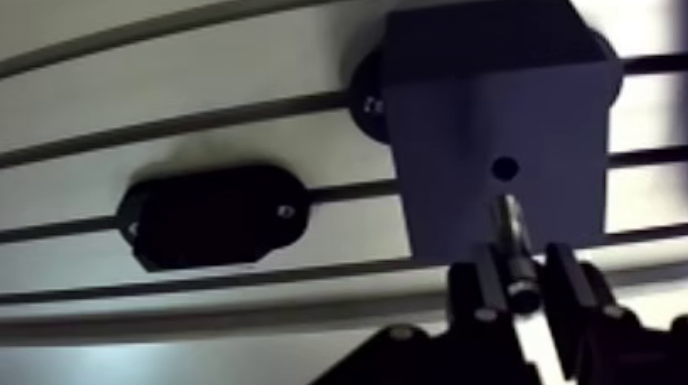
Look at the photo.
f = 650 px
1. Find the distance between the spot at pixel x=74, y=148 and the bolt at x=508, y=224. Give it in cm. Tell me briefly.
Between the spot at pixel x=74, y=148 and the bolt at x=508, y=224, the distance is 23.2 cm.
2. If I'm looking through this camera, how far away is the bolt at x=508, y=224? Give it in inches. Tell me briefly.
Measured from the camera, the bolt at x=508, y=224 is 7.2 in away.
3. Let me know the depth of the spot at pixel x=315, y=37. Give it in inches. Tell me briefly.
The z-distance from the camera to the spot at pixel x=315, y=37 is 10.5 in.
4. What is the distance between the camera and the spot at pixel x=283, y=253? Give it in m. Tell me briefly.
The camera is separated from the spot at pixel x=283, y=253 by 0.340 m.
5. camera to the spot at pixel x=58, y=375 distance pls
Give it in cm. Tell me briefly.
The depth of the spot at pixel x=58, y=375 is 40.7 cm.
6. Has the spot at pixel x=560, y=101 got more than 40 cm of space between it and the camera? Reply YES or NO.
NO
